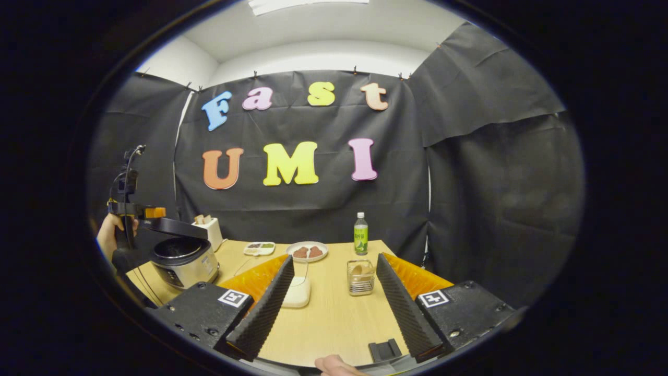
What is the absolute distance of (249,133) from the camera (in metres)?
0.95

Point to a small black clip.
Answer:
(385, 350)

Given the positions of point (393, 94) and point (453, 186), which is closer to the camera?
point (453, 186)

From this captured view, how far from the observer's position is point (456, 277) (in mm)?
702

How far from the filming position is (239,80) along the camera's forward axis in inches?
34.18

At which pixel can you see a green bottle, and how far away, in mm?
[360,241], 709 mm

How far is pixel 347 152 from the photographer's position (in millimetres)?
1030

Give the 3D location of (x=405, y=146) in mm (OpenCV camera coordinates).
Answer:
(490, -346, 1033)

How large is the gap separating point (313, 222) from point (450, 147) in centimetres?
98.2

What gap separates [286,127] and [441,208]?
1.16 metres

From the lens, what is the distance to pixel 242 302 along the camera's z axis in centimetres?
5.6

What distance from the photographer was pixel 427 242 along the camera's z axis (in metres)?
1.04

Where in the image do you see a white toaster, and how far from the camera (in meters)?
(215,233), 0.695 meters

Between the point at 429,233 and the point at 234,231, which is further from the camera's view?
the point at 429,233

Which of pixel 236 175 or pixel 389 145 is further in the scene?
pixel 389 145

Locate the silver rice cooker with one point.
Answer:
(183, 262)

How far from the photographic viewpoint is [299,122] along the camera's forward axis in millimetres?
993

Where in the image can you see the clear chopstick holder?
(360, 278)

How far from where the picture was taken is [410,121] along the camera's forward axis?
101.6 centimetres

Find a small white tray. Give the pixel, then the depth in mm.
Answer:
(259, 248), 748 mm

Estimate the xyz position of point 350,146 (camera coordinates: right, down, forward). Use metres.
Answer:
(0.110, -0.323, 1.030)

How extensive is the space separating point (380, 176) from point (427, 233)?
1.927 feet
